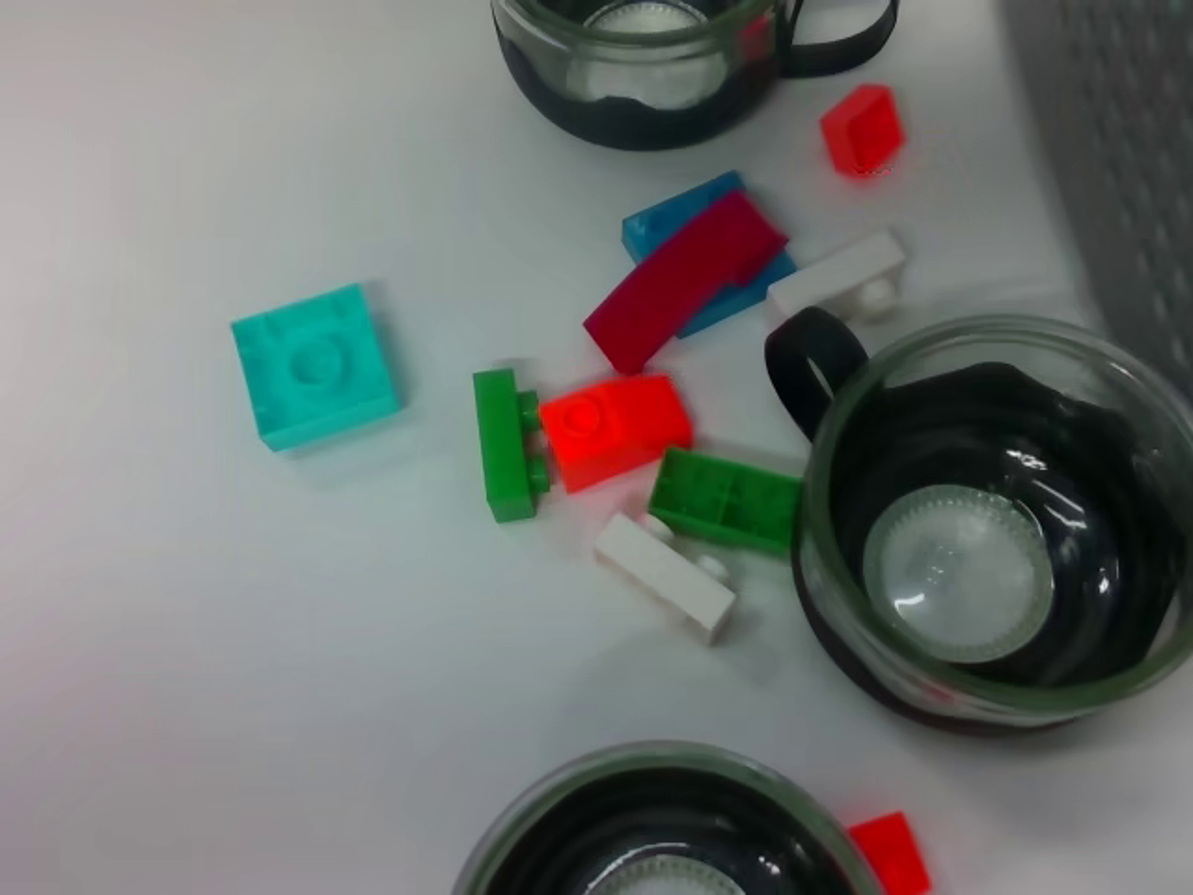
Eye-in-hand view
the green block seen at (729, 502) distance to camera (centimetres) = 25
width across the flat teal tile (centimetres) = 3
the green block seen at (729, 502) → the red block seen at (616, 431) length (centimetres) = 3
